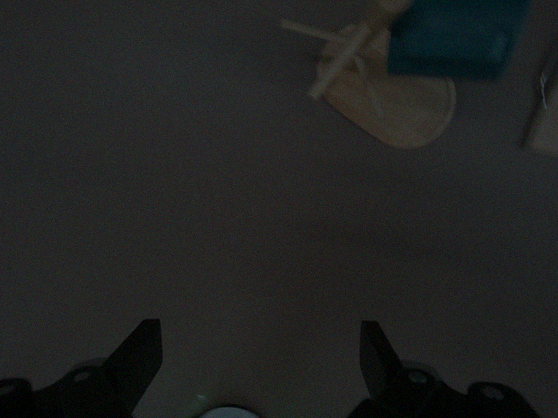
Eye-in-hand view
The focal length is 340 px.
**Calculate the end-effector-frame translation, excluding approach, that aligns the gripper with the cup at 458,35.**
Right by 0.148 metres and up by 0.192 metres.

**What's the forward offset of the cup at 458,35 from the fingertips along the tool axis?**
0.115 metres.

